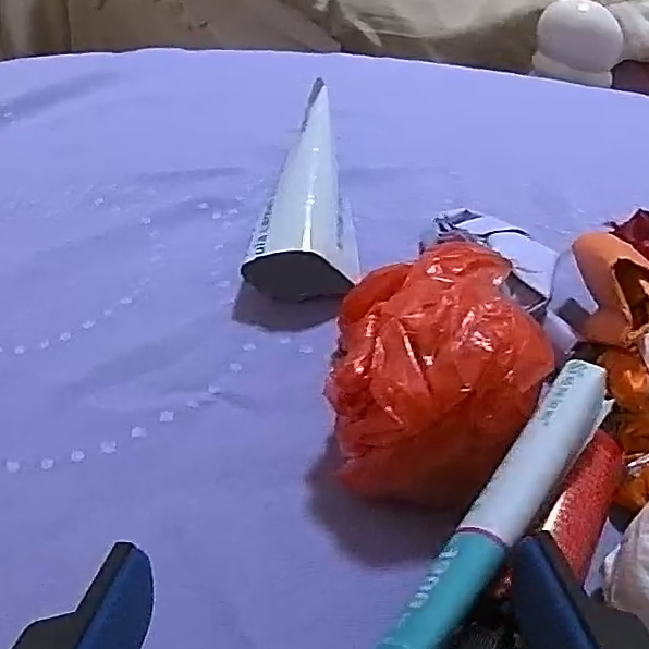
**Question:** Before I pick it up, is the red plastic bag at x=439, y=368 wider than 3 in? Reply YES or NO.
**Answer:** NO.

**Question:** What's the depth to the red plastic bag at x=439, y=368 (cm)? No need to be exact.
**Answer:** About 14 cm.

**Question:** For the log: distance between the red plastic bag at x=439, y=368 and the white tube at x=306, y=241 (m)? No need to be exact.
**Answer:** About 0.07 m.

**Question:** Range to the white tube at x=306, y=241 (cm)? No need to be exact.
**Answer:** About 19 cm.

